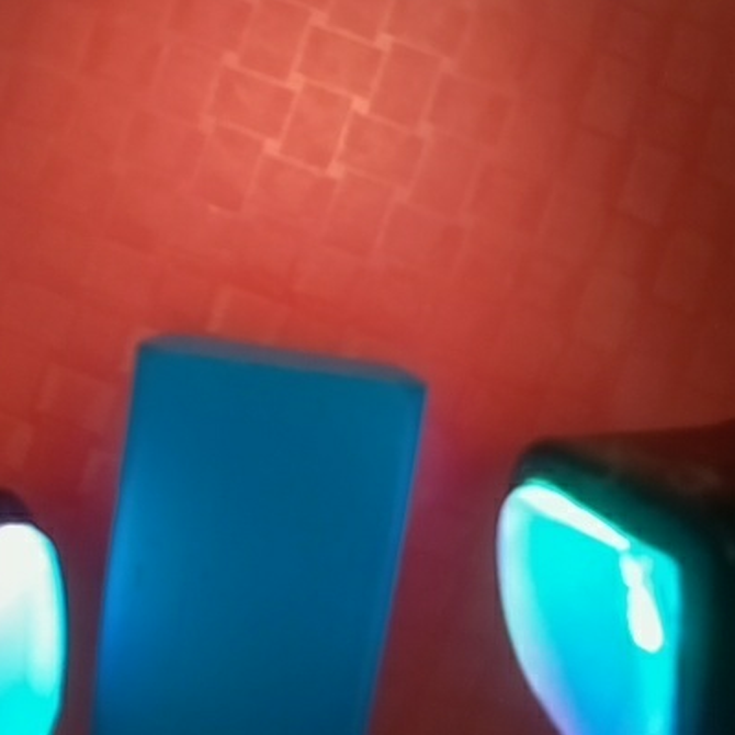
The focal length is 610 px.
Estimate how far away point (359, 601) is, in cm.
6.8
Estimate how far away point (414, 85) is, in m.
0.084
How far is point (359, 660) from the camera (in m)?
0.069
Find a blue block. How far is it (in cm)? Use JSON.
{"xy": [252, 546], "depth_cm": 6.8}
